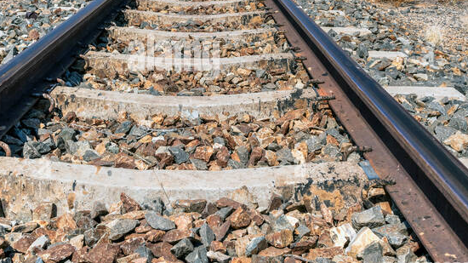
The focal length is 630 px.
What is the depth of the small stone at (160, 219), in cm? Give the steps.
Edge pixels: (144, 215), (175, 228)
True span ~ 13.5 cm
Span in pixels = sqrt((175 - 144)**2 + (228 - 215)**2) = 34 px
Distance = focal length * true span / span in pixels = 630 * 13.5 / 34 = 250.1 cm
